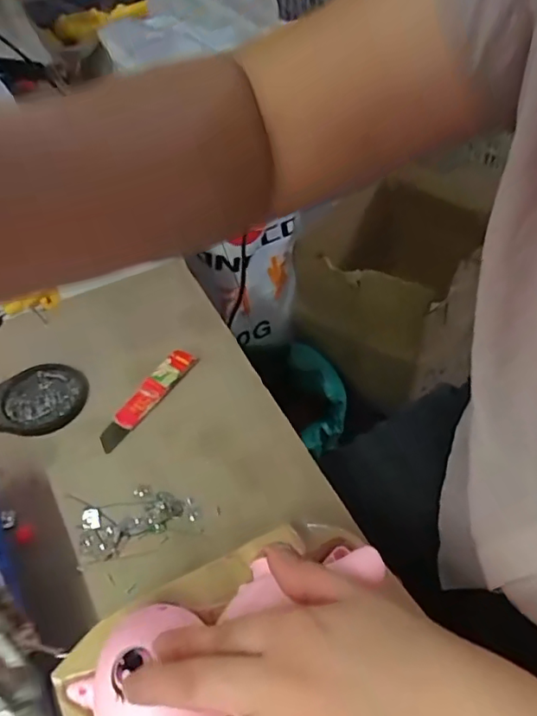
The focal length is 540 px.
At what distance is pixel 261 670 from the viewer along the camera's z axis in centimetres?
19.2

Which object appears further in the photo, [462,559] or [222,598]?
[462,559]

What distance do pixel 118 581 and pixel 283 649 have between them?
18.5cm

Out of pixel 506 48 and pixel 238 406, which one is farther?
pixel 238 406

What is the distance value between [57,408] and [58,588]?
14.4 centimetres

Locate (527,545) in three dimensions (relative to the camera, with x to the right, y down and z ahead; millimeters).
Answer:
(136, 98, 279)

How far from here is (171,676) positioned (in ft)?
0.704

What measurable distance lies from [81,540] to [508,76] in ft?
1.163

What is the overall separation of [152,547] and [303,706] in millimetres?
204

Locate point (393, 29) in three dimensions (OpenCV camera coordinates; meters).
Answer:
(0.052, -0.136, 0.231)

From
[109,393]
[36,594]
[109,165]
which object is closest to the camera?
[109,165]

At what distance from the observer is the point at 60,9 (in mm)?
1865

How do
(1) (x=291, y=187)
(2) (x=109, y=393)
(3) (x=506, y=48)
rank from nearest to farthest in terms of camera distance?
(3) (x=506, y=48) < (1) (x=291, y=187) < (2) (x=109, y=393)

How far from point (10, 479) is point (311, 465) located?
223 millimetres

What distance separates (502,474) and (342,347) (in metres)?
0.697

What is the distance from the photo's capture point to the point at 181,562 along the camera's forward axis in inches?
13.71

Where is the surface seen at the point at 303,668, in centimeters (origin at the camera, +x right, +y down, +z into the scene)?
(1.2, 10.8, 18.4)

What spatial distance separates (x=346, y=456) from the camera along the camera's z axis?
489 millimetres

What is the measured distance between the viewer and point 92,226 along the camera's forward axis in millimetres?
186

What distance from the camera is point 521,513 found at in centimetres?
28.3

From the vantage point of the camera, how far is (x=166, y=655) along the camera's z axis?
0.232m

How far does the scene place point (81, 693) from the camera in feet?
0.839

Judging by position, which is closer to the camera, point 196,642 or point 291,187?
point 196,642
